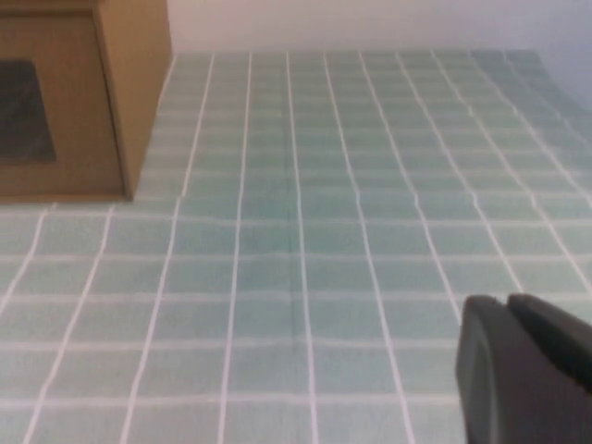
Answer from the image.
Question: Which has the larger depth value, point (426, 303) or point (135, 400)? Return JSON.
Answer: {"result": "point (426, 303)"}

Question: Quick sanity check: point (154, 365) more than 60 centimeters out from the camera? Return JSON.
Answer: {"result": false}

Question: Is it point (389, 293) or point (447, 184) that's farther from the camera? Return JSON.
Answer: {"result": "point (447, 184)"}

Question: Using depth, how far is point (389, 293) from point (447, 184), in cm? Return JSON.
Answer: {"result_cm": 15}

